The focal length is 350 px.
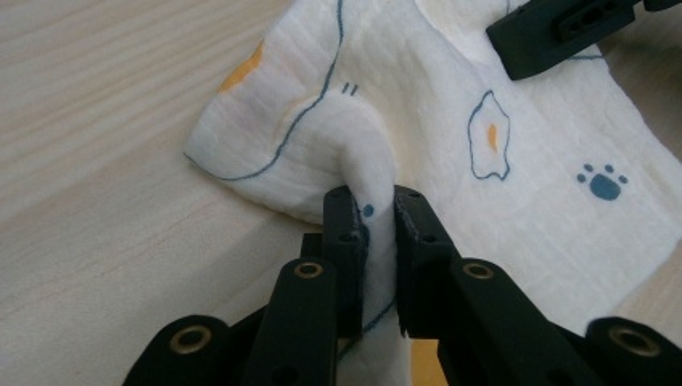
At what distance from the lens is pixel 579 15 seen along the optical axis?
0.099m

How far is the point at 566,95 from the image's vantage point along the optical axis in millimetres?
115

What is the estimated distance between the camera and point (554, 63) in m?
0.107

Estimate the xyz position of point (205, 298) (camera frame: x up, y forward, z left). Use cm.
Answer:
(-3.2, 10.6, 4.1)

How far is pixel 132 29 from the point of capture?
0.439 ft

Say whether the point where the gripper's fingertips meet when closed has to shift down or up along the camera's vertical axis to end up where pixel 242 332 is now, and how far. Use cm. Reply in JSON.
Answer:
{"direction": "down", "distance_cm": 1.7}

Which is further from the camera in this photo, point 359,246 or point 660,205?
point 660,205

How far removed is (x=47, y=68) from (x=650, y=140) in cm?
20.6

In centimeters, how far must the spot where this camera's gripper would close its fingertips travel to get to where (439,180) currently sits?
2.8

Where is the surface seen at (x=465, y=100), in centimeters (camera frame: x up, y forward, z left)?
(2.7, 10.0, -3.6)

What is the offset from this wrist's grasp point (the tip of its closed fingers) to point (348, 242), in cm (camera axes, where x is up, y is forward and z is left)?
(-0.3, -4.0, 0.8)

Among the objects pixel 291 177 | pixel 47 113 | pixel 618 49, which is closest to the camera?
pixel 291 177

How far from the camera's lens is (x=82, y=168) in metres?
0.113

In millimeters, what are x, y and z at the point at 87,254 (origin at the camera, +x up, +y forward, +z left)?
(-19, 105, 77)

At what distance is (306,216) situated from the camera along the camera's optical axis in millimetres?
96

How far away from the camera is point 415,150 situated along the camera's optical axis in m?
0.094

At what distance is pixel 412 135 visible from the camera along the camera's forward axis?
0.311 feet

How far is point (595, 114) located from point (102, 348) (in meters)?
0.167

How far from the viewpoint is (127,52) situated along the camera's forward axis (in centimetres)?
13.0

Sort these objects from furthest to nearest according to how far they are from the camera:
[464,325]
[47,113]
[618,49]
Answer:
[618,49]
[47,113]
[464,325]

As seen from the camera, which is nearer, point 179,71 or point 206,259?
point 206,259

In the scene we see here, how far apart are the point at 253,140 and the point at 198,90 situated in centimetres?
5.3

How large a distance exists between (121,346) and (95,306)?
0.014 metres

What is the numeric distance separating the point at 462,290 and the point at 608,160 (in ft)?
0.265

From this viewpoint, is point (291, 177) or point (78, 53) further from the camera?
point (78, 53)

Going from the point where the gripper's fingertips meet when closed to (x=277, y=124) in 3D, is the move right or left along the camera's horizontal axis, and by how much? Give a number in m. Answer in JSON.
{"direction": "left", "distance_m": 0.026}

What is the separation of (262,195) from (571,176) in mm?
91
